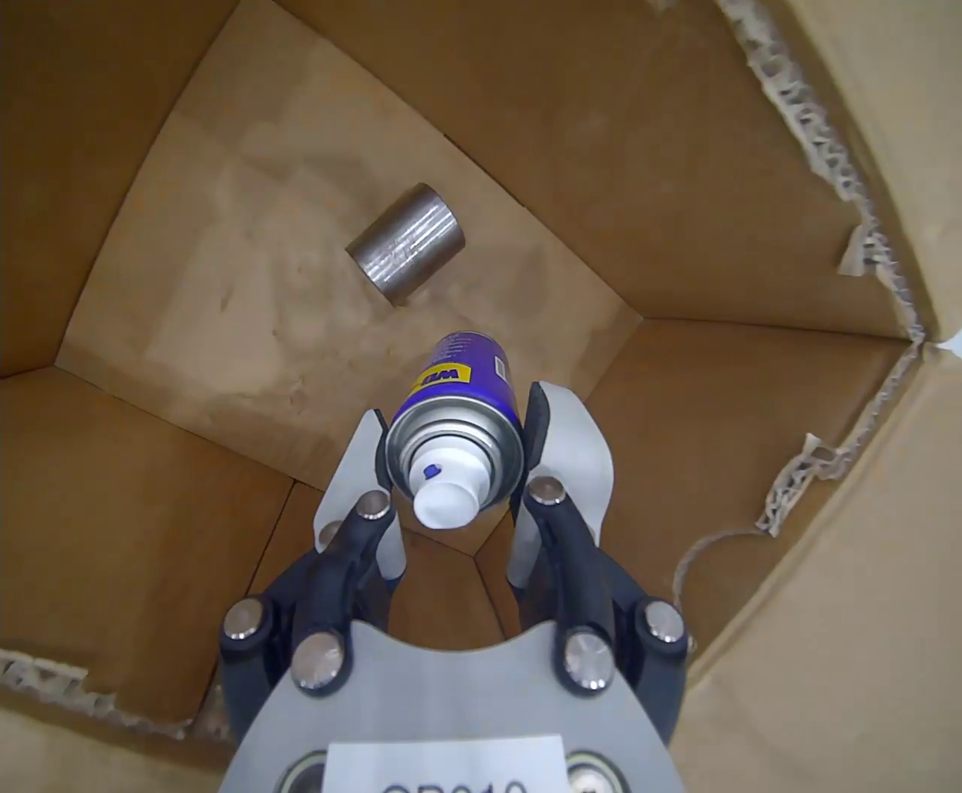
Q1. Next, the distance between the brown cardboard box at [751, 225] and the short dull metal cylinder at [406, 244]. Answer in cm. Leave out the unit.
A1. 14.7

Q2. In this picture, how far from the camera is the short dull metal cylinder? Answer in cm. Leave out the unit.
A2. 18.3

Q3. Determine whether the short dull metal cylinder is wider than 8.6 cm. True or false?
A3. false

